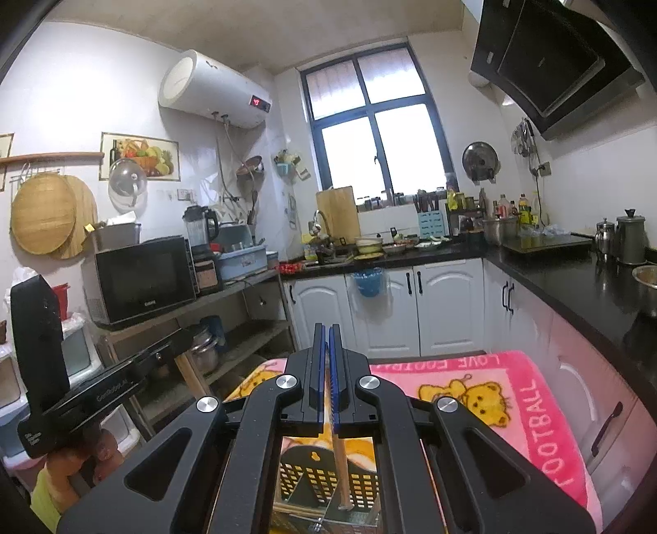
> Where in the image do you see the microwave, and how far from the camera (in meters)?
139,279, 0.74 m
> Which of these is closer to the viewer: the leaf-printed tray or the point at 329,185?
No leaf-printed tray in view
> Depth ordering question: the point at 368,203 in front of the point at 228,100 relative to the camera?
No
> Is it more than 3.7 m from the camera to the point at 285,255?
No
